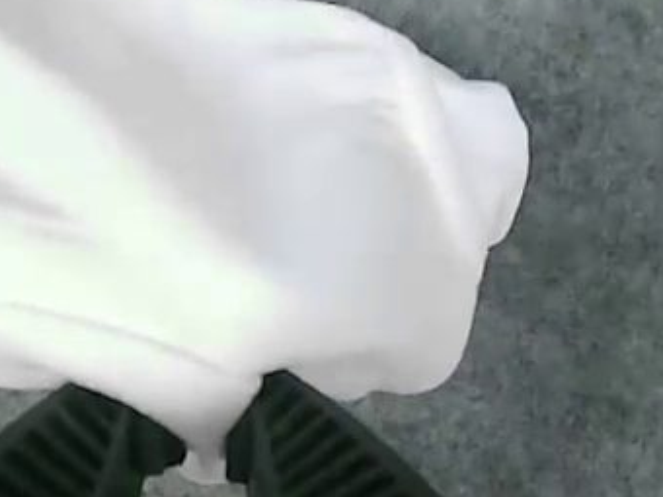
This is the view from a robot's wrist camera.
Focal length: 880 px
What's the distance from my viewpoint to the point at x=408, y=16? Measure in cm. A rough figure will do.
27 cm

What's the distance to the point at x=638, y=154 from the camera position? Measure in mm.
298 mm

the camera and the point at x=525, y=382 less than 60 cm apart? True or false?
true

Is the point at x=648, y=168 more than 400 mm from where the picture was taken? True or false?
false

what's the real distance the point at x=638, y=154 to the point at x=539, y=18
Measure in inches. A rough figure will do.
2 in

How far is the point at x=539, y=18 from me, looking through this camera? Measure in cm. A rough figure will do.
29 cm

